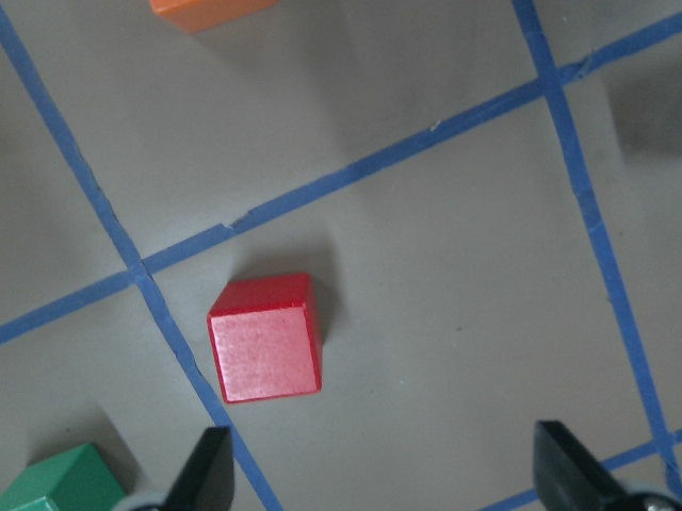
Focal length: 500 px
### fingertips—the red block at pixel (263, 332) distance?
9.2 centimetres.

